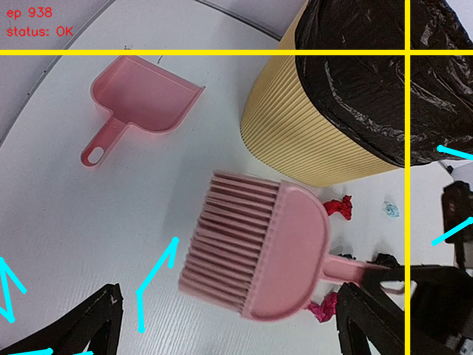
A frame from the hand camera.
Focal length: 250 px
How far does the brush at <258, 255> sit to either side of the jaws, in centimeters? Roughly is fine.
right: 2cm

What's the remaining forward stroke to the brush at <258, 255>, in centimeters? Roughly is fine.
8cm

